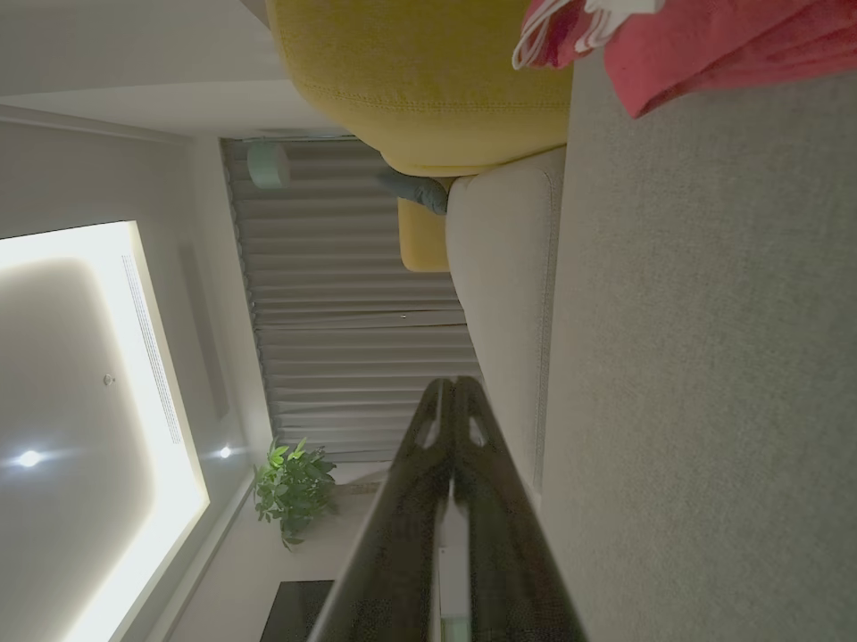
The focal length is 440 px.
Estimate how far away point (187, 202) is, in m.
3.42
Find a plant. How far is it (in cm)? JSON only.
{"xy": [292, 487], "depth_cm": 349.8}
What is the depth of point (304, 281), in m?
3.83
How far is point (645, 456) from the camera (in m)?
0.23
